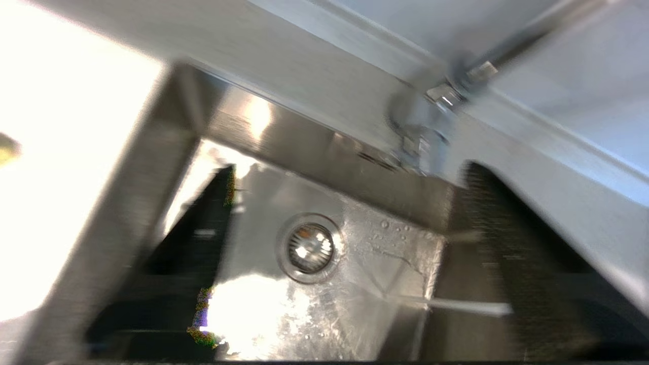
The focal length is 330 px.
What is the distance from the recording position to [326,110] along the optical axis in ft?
1.276

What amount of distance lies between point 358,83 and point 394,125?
0.227 ft

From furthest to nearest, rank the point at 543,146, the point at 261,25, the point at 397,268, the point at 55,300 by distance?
the point at 397,268, the point at 543,146, the point at 261,25, the point at 55,300

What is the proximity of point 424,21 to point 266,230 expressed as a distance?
1.297 feet

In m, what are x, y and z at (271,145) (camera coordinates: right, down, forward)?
(-0.082, -0.063, 0.499)

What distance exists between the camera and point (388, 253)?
0.626 metres

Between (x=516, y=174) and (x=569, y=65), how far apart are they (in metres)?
0.180

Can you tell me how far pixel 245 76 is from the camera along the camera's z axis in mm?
366

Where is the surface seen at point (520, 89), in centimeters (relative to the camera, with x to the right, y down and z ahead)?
(22.6, -11.2, 37.6)

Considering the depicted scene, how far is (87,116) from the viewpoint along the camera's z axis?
1.013 ft

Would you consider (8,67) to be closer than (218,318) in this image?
Yes

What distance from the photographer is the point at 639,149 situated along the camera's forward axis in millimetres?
408

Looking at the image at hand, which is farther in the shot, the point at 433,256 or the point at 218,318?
the point at 433,256

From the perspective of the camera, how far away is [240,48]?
0.367 m

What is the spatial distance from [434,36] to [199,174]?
408 millimetres

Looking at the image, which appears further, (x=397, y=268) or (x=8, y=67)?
(x=397, y=268)

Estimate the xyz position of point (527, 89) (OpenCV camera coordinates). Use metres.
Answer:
(0.232, -0.112, 0.372)

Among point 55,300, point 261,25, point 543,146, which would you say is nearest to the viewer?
point 55,300

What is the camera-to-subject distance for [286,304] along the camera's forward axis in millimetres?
557

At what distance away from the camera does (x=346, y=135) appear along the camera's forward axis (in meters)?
0.395

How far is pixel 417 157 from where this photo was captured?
0.348 m

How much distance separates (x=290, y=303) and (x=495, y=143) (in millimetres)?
410

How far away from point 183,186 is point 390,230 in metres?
0.381
